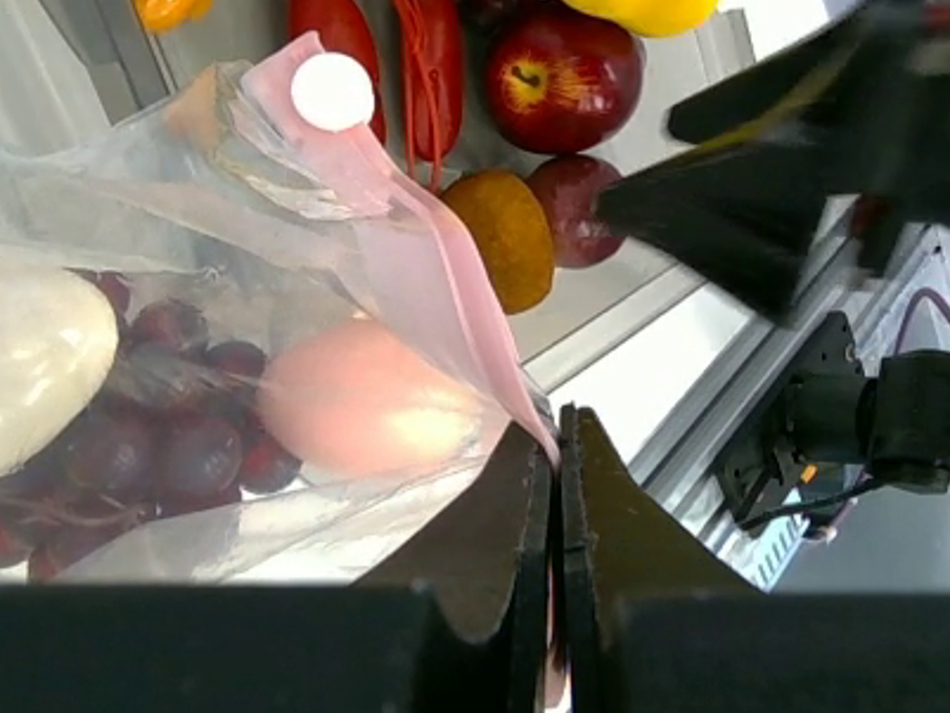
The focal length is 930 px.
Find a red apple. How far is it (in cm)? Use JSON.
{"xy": [562, 67], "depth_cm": 43.0}
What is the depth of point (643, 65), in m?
0.461
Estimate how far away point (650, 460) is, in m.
0.568
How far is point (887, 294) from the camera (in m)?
0.802
